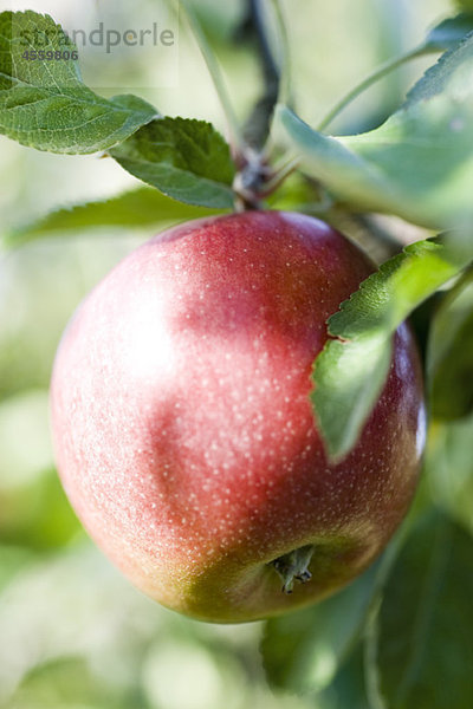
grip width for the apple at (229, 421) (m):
0.073
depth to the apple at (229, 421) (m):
0.204
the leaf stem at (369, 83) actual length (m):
0.031
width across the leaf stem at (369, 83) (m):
0.002
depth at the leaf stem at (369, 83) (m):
0.268
